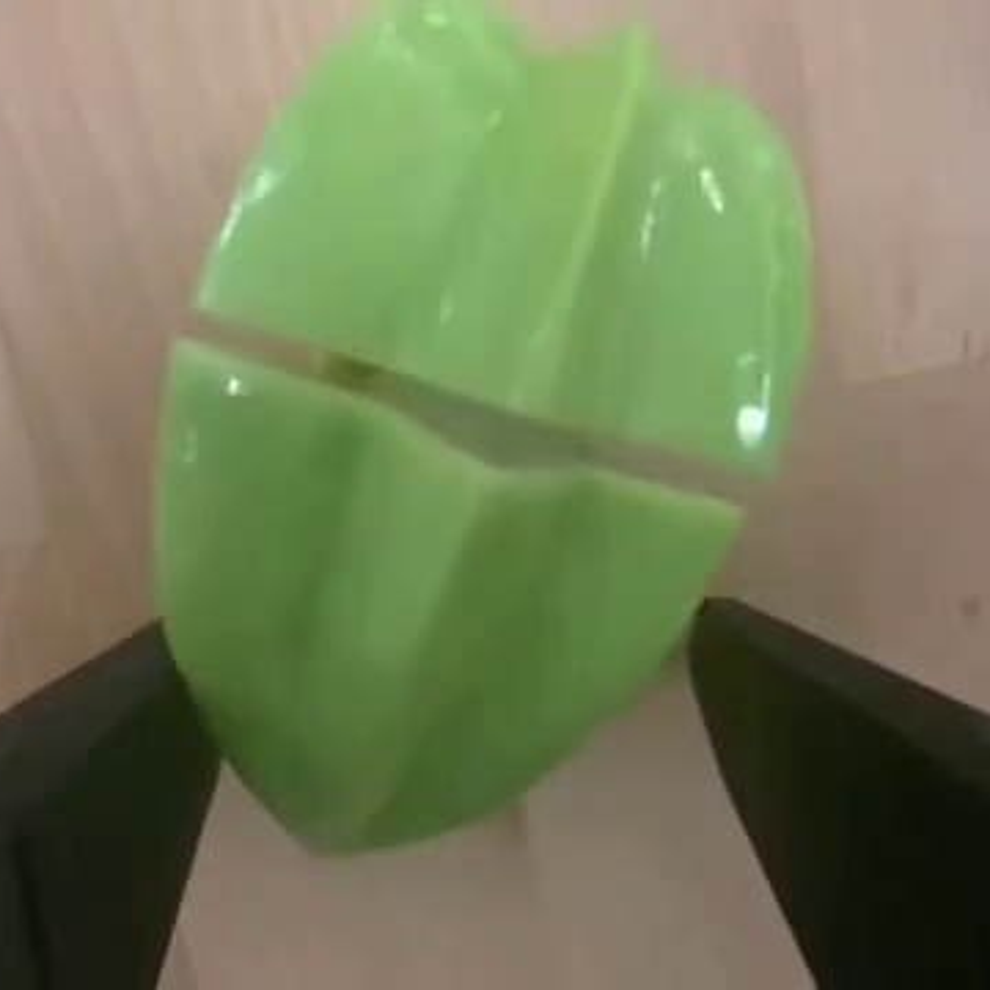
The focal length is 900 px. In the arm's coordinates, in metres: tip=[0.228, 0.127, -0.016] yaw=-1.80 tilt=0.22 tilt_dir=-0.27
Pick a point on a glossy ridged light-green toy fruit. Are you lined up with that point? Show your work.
Glossy ridged light-green toy fruit: at (438, 438)
Where the gripper would land: (481, 637)
Offset right in the image ≈ -0.007 m
Offset up in the image ≈ 0.027 m
Image right, in the arm's axes = (cos(yaw), sin(yaw)) = (cos(-1.80), sin(-1.80)) = (-0.227, -0.974)
Image up, in the arm's axes = (-sin(yaw), cos(yaw)) = (0.974, -0.227)
Move = offset right × image right + offset up × image up = -0.007 × (-0.227, -0.974) + 0.027 × (0.974, -0.227) = (0.028, 0.001) m
New position = tip + move = (0.228, 0.127) + (0.028, 0.001) = (0.256, 0.128) m
Length of the move = √(0.028² + 0.001²) = 0.028 m
Lined up (within 0.02 m)? 0.028 ≥ 0.02, so no
